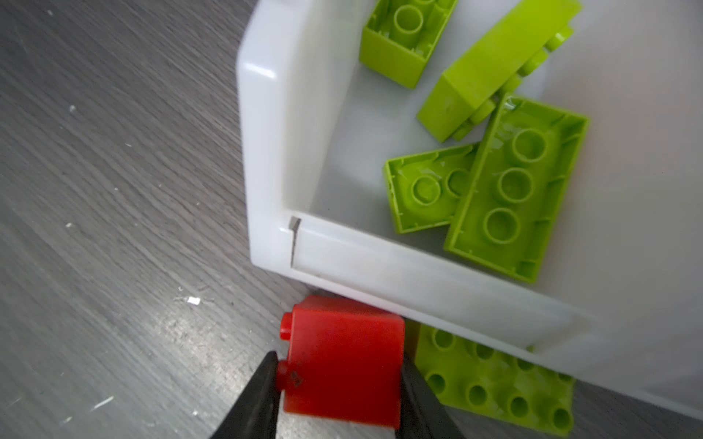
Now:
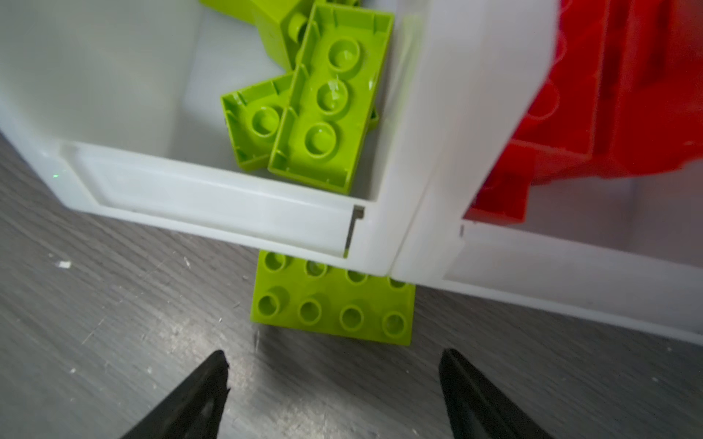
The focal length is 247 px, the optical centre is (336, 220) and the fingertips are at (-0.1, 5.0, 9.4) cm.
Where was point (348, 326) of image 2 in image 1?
[514, 413]
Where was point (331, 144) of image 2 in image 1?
[513, 231]
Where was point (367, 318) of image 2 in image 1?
[533, 408]
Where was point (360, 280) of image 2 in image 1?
[528, 369]
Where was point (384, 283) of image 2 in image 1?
[553, 376]
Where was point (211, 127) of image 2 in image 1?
[355, 181]
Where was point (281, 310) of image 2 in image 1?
[450, 389]
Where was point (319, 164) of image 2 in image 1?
[499, 248]
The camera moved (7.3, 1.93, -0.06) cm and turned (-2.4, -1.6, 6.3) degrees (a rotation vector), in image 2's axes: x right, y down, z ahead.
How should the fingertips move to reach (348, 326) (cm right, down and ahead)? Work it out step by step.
In image 1: (514, 413)
Lens distortion: small
Without the rotation = (514, 413) rotated by (2.4, 1.6, -6.3) degrees = (539, 380)
Disparity in x = 539 - 348 = 191 px
Pixels from centre = 539 - 336 = 203 px
Depth = (focal length · move right - pixels from centre · move ahead) / disparity = (247 · 7.3 - 203 · (-0.06)) / 191 = (1803.1 - (-12.18)) / 191 = 1815.28 / 191 = 9.5 cm
Right of the camera ≈ 0.5 cm
Down from the camera ≈ 3.8 cm
Offset = (right, down, depth) - fingertips = (0.5, 3.8, 9.5) - (-0.1, 5.0, 9.4) = (0.6, -1.2, 0.1) cm
Between the fingers? maybe
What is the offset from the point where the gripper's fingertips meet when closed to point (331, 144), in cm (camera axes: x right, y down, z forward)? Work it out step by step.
In image 1: (513, 231)
Lens distortion: small
Without the rotation = (513, 231) rotated by (2.4, 1.6, -6.3) degrees = (523, 201)
Disparity in x = 523 - 331 = 192 px
Pixels from centre = 523 - 336 = 187 px
Depth = (focal length · move right - pixels from centre · move ahead) / disparity = (247 · 7.3 - 187 · (-0.06)) / 192 = (1803.1 - (-11.22)) / 192 = 1814.32 / 192 = 9.4 cm
Right of the camera ≈ -0.2 cm
Down from the camera ≈ -2.7 cm
Offset = (right, down, depth) - fingertips = (-0.2, -2.7, 9.4) - (-0.1, 5.0, 9.4) = (-0.1, -7.7, 0.0) cm
Between the fingers? no
